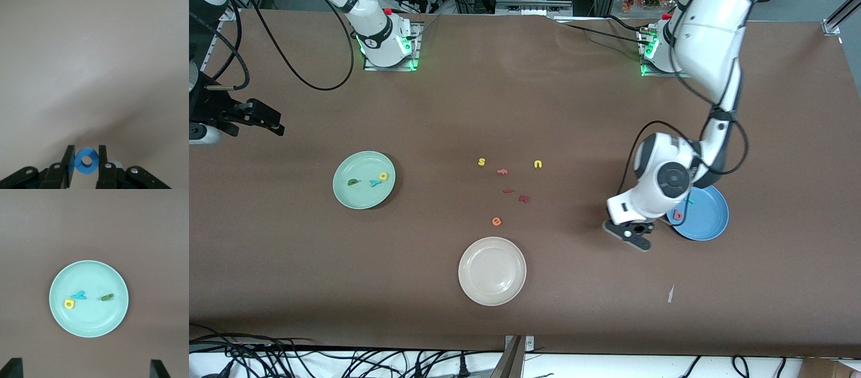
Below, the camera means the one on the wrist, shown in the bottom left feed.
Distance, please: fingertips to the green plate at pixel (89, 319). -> 410mm
